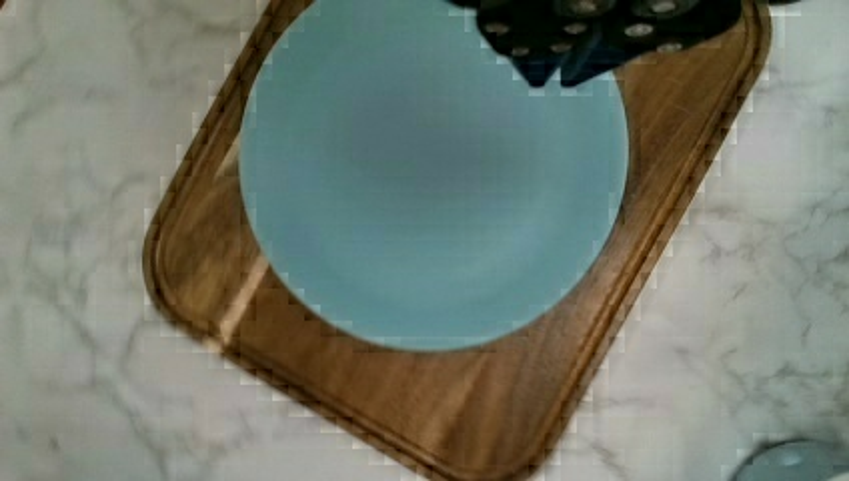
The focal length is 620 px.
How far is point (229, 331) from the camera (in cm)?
43.3
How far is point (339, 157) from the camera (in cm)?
42.0
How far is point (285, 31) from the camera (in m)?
0.443
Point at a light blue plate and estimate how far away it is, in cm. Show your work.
Pixel: (435, 175)
Endpoints: (249, 101), (596, 258)
Apparent size = √((596 − 249)² + (258 − 101)²) = 381 px
Physical size ≈ 25.0 cm
Distance from the camera = focal length × physical size / apparent size = 620 × 25.0 / 381 = 40.7 cm
